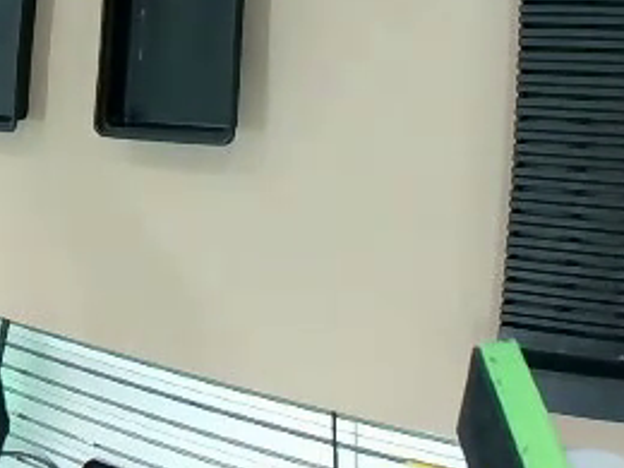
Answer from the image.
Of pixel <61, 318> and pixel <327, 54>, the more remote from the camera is pixel <61, 318>.
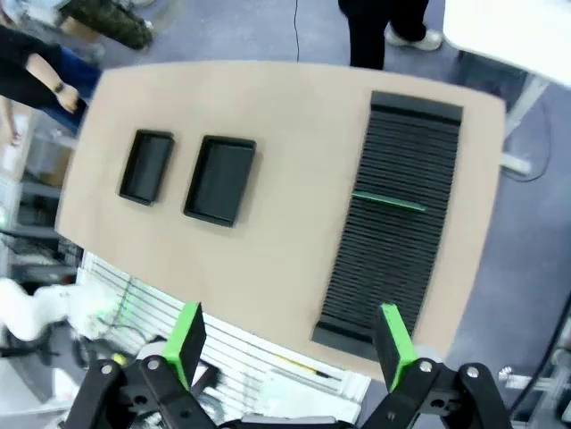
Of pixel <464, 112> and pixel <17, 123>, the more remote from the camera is pixel <17, 123>.
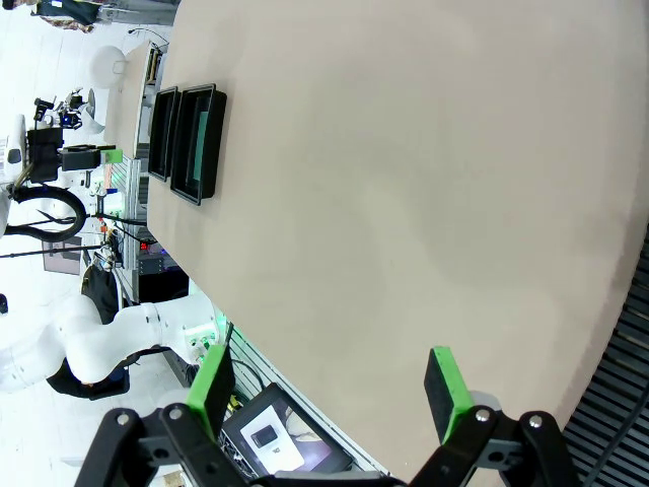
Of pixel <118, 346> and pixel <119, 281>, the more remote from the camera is pixel <119, 281>.
